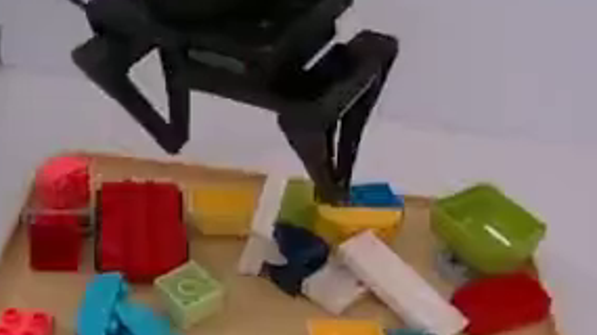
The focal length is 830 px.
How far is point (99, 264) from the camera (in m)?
0.544
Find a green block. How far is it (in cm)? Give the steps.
Position in the image: (491, 233)
Opposite edges: (444, 199), (529, 260)
Size in pixels = sqrt((529 - 444)**2 + (260 - 199)**2) = 105 px
True size ~ 7.5 cm
Depth = focal length * true size / size in pixels = 830 * 7.5 / 105 = 59.3 cm
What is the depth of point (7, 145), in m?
0.665
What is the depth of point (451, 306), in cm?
55.4
